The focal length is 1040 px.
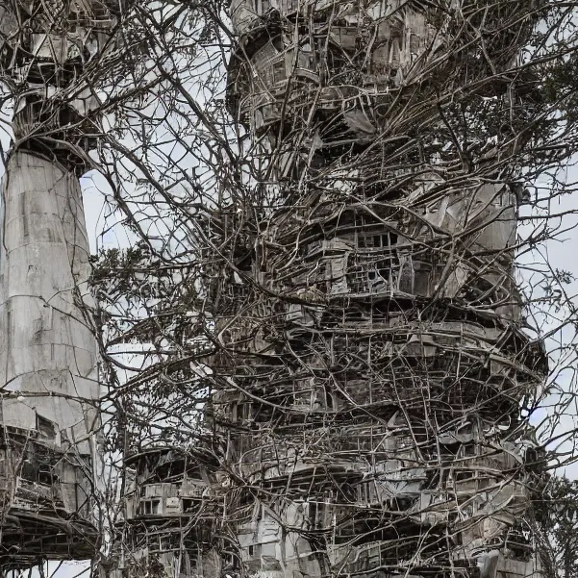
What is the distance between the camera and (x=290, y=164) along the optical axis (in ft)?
37.3

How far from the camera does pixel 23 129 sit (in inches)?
875

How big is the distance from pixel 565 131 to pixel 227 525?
5.80 m

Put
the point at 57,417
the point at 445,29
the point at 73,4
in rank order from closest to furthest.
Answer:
1. the point at 445,29
2. the point at 73,4
3. the point at 57,417

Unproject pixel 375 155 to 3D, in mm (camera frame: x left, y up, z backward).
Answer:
(-987, 1526, -11892)

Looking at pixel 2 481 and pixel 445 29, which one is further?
pixel 2 481

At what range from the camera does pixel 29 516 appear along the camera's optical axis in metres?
18.3

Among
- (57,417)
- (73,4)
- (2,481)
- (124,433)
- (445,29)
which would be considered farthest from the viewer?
(57,417)

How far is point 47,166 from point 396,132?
1492 centimetres

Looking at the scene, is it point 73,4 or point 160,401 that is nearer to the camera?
point 160,401

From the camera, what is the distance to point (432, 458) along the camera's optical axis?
13.3m

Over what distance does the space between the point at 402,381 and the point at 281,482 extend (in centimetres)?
329

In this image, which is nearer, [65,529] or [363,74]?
[363,74]

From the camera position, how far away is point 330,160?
17.2 metres

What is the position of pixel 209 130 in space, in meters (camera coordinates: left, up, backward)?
(0.81, 1.61, -10.57)

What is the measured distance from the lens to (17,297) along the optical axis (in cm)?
2372

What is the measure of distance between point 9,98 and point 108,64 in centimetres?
522

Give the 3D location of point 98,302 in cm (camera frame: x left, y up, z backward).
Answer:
(211, -15, -1152)

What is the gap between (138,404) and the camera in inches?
398

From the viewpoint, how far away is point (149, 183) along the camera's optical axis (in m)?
10.1

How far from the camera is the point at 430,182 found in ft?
38.2

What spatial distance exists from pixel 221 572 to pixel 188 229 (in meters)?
5.70

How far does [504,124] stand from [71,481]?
12.2 m
